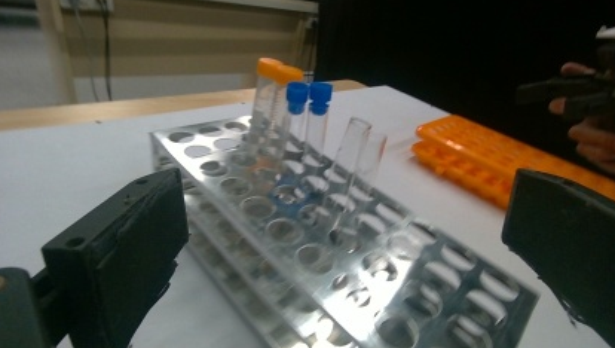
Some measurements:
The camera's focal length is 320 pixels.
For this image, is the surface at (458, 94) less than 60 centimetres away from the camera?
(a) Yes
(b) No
b
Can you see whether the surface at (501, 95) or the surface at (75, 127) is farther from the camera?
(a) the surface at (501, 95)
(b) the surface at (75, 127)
a
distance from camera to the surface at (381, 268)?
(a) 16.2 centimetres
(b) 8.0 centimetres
a
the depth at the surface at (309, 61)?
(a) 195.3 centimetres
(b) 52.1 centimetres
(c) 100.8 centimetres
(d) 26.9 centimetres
a
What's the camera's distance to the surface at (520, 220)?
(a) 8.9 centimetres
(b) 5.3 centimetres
a
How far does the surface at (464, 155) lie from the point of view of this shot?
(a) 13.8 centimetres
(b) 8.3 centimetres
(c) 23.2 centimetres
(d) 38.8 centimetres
d
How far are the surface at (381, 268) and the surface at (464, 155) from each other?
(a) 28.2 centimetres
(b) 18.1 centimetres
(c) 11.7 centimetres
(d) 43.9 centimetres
a
